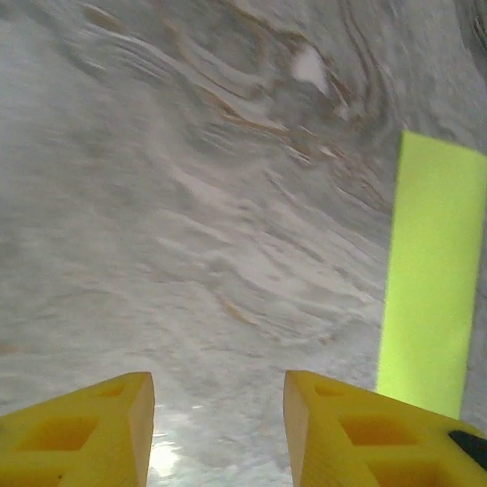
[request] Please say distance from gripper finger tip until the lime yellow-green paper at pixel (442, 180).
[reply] I'd put it at 8.6 inches.
